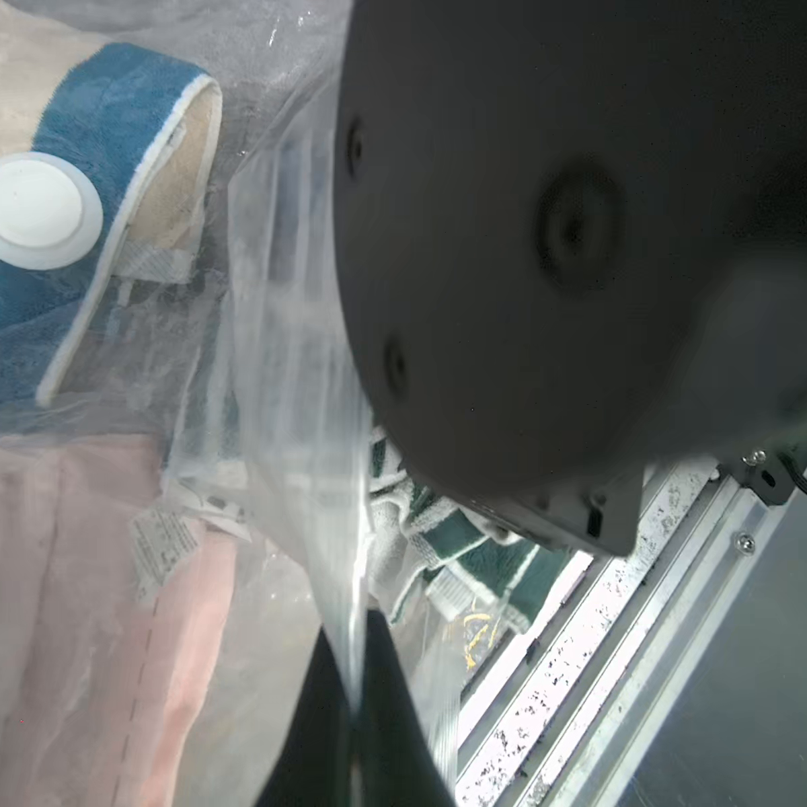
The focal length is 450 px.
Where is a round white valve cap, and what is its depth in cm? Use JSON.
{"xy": [32, 210], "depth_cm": 22.5}
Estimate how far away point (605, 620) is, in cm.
25.3
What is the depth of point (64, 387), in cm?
21.8
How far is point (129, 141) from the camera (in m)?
0.226
